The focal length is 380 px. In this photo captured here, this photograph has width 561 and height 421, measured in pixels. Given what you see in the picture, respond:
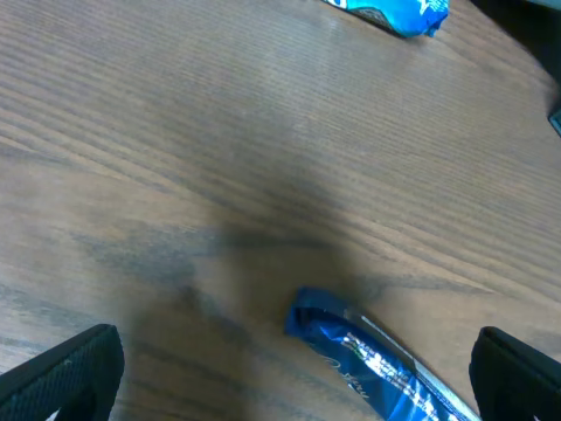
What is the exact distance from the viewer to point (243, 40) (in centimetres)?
25.6

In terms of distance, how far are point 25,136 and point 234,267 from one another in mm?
130

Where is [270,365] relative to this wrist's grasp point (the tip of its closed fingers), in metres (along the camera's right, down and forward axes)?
(-0.007, 0.042, 0.091)

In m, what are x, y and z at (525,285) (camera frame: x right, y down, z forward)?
(0.154, 0.047, 0.231)

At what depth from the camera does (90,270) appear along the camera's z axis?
18.6cm

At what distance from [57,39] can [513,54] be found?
34.3 cm

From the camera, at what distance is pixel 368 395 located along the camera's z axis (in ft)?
0.607

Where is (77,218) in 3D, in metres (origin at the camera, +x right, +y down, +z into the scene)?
(-0.102, 0.004, 0.193)

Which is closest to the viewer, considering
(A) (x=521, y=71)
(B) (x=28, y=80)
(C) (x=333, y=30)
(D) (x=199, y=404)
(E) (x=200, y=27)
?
(D) (x=199, y=404)

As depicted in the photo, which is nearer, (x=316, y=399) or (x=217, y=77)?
(x=316, y=399)

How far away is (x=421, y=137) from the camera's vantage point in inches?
10.15

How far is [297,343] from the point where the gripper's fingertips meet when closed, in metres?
0.103

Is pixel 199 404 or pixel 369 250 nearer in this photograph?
pixel 199 404

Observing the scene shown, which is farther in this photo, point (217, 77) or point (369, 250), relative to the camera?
point (217, 77)

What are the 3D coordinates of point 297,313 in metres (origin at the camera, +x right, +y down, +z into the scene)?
(0.009, 0.052, 0.189)

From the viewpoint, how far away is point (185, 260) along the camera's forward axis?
0.196 m

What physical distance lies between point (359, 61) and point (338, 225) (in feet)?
0.423

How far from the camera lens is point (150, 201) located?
20.4 cm

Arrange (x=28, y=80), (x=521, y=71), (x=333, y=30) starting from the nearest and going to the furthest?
(x=28, y=80) → (x=333, y=30) → (x=521, y=71)

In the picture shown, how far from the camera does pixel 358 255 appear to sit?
21.6cm

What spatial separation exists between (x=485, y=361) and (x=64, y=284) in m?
0.177

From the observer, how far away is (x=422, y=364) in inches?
7.86

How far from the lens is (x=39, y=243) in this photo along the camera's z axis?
18.5 centimetres

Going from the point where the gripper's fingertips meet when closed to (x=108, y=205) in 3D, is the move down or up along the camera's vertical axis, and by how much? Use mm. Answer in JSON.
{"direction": "up", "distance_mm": 37}

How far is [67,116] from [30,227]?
0.065m

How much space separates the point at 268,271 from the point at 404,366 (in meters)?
0.083

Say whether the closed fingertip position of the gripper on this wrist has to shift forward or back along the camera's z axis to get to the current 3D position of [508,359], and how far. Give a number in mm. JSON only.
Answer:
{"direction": "back", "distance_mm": 19}
